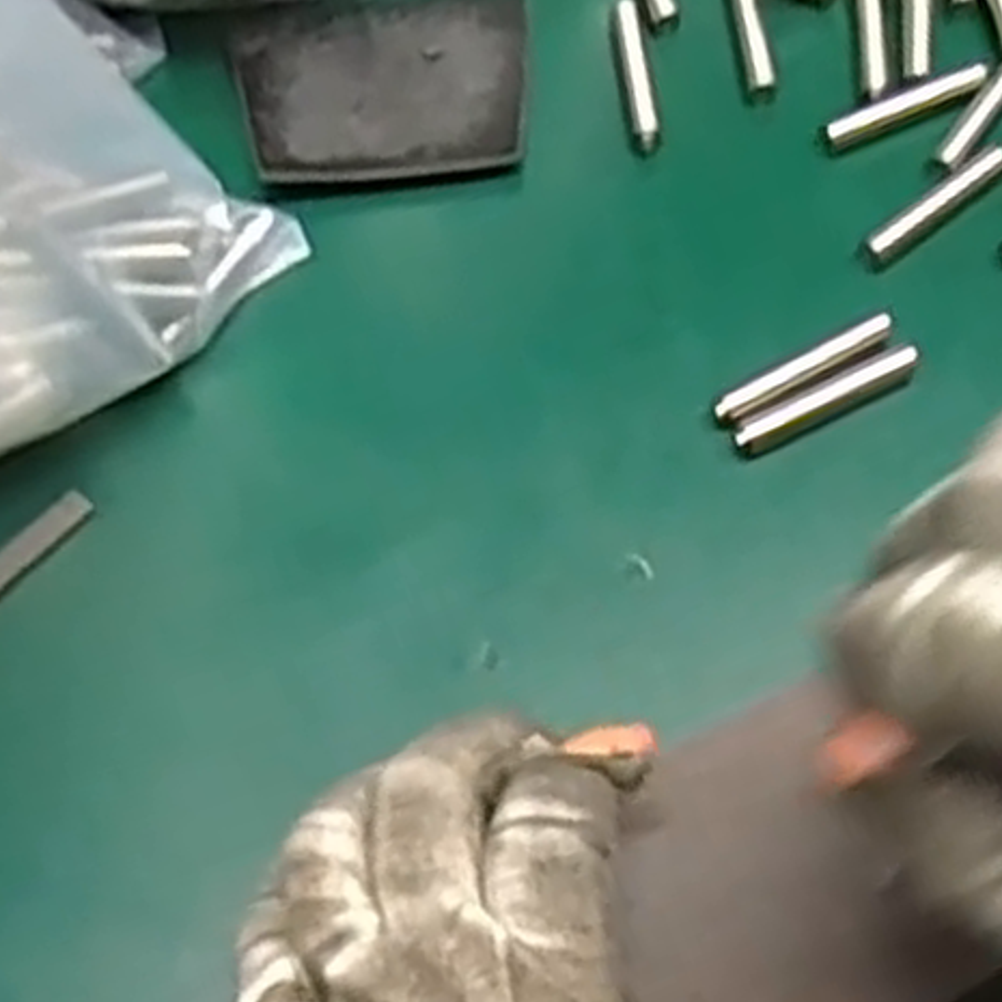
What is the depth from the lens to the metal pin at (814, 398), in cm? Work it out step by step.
Edge pixels: (733, 447), (919, 354)
Real span across the line of sight ≈ 4.9 cm
Span in the image = √((919 - 733)² + (447 - 354)²) = 208 px
Focal length ≈ 1560 px
Distance = focal length × real span / span in the image = 1560 × 4.9 / 208 = 36.8 cm
